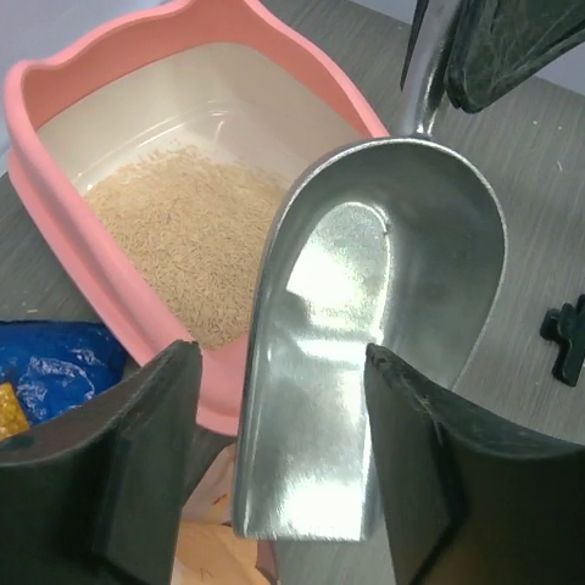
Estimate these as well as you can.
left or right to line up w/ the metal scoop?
right
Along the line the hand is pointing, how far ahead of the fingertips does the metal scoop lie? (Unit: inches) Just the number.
1.3
